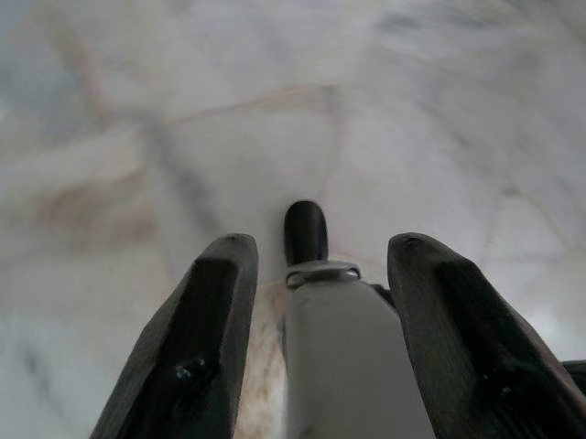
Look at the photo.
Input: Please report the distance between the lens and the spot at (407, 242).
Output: That's 94 millimeters.
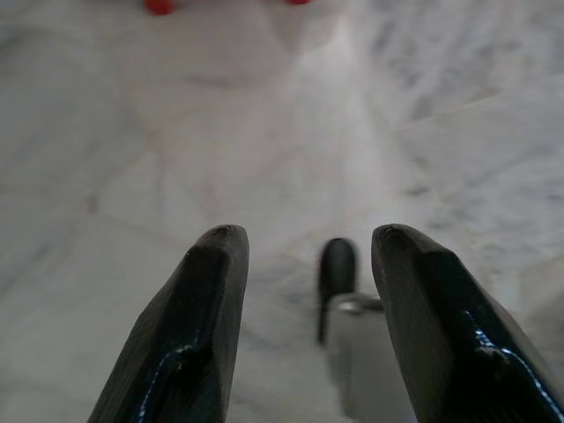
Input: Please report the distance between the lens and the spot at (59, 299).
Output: That's 769 millimeters.
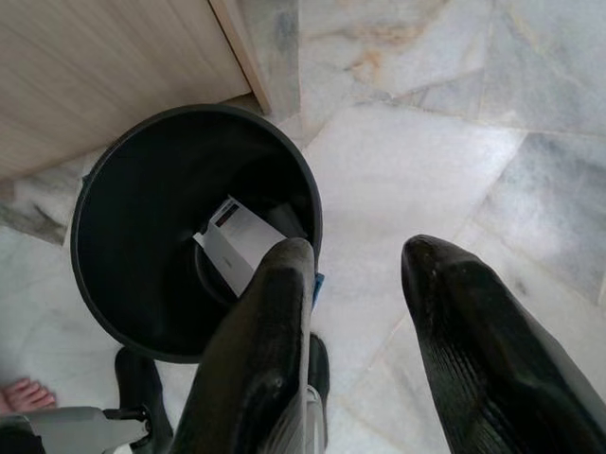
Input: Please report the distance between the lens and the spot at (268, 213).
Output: That's 684 millimeters.
